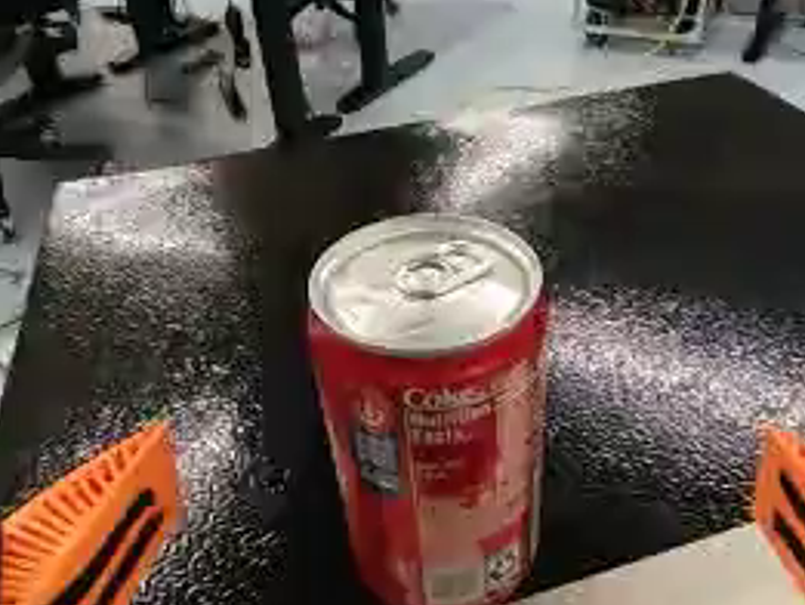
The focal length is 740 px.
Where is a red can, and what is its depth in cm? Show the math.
Pixel: (436, 461)
Edges: (325, 418), (544, 418)
Apparent size = 544 - 325 = 219 px
Actual size ≈ 5.2 cm
Distance from the camera = focal length × actual size / apparent size = 740 × 5.2 / 219 = 17.6 cm
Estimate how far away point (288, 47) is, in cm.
201.7
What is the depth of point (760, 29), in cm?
286.7
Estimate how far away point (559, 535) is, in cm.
23.5
